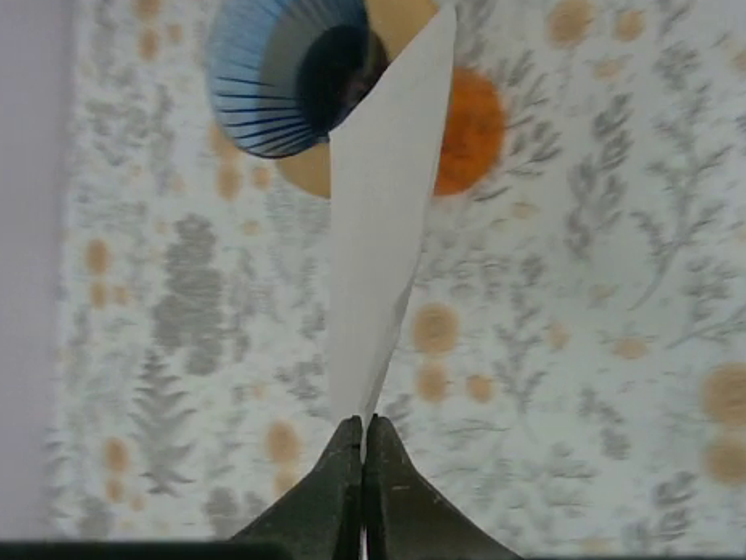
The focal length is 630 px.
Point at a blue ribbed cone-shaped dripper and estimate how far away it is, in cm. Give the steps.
Position in the image: (293, 52)
Edges: (209, 84), (367, 23)
Apparent size = sqrt((367 - 209)**2 + (84 - 23)**2) = 169 px
Real size ~ 8.5 cm
Depth = focal length * real size / apparent size = 630 * 8.5 / 169 = 31.7 cm
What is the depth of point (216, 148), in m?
0.571
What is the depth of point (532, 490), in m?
0.443
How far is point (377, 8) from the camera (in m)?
0.313
